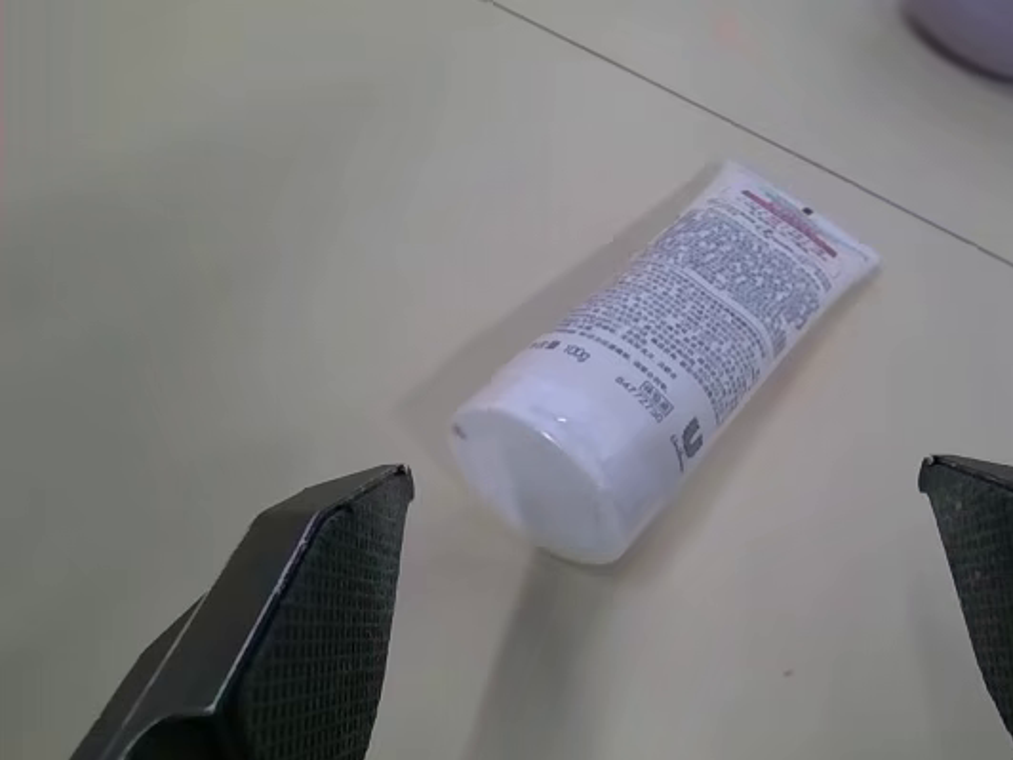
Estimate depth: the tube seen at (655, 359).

About 14.7 cm from the camera.

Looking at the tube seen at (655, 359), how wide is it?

Looks like 3.9 cm.

